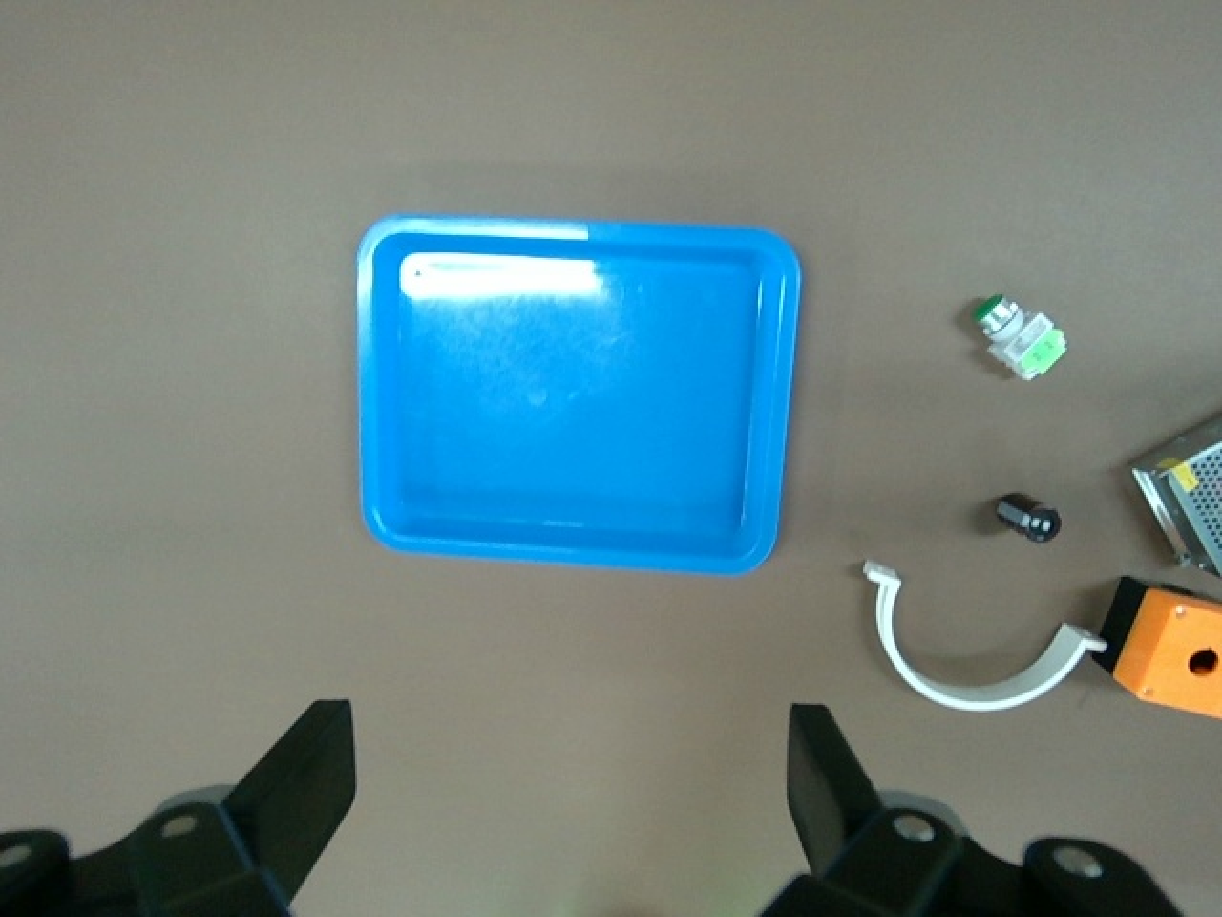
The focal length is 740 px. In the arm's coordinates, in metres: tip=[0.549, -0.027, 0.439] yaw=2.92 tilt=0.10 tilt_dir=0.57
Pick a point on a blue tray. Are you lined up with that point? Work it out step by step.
Blue tray: at (575, 383)
Spot straight below the gripper: (644, 455)
Error right in the picture ≈ -0.054 m
Error up in the picture ≈ 0.059 m
Picture right, in the arm's axes = (cos(yaw), sin(yaw)) = (cos(2.92), sin(2.92)) = (-0.976, 0.220)
Picture up, in the arm's axes = (-sin(yaw), cos(yaw)) = (-0.220, -0.976)
Move = error right * picture right + error up * picture up = -0.054 * (-0.976, 0.220) + 0.059 * (-0.220, -0.976) = (0.040, -0.069) m
Goal = tip + move = (0.549, -0.027) + (0.040, -0.069) = (0.589, -0.096) m
Distance to move = sqrt(0.040^2 + (-0.069)^2) = 0.080 m
Lined up (within 0.02 m)? 0.080 >= 0.02, so no
